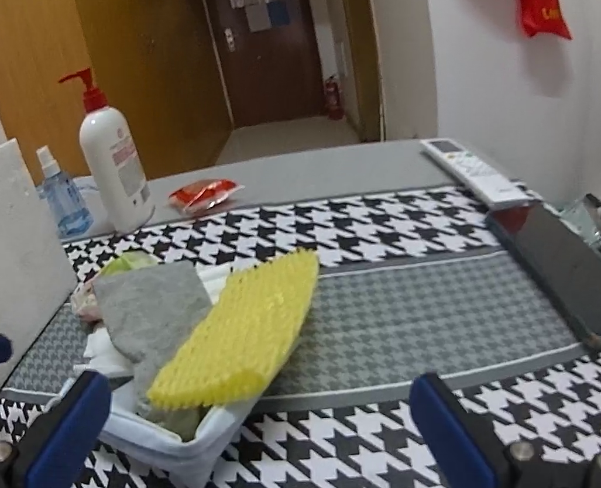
sensor-to-phone at pixel (563, 272) distance	220 mm
the spray bottle at pixel (62, 202) distance from lens	392 mm
farther from lens, the grey table at pixel (317, 167) or the spot at pixel (552, 270)	the grey table at pixel (317, 167)
the spot at pixel (257, 188) distance from viewpoint	428 mm
depth of the spot at pixel (402, 81)	1505 mm
3D dist the phone at pixel (563, 272) to the grey table at pixel (317, 167)	324 mm
depth of the pump bottle at pixel (112, 167)	341 mm
